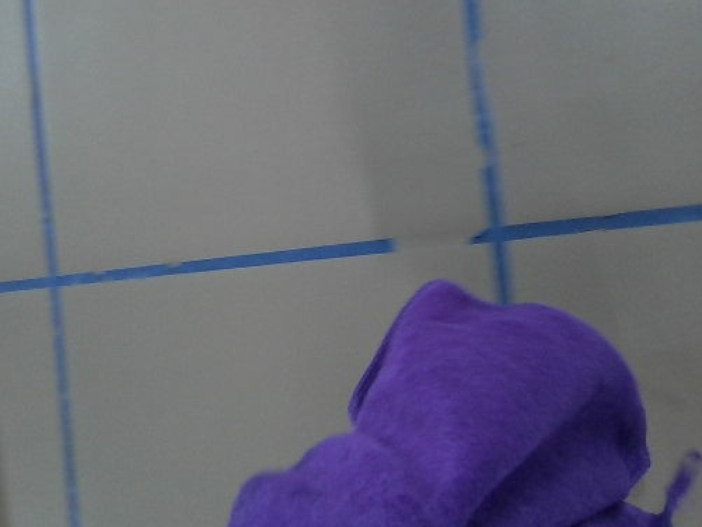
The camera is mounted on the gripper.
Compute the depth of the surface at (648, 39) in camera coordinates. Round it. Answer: about 39 cm
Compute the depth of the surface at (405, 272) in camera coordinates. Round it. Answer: about 45 cm
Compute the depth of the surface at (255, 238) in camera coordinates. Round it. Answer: about 50 cm
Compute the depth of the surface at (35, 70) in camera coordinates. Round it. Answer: about 58 cm
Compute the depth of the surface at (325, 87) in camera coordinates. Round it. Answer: about 47 cm
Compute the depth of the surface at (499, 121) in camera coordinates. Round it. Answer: about 43 cm
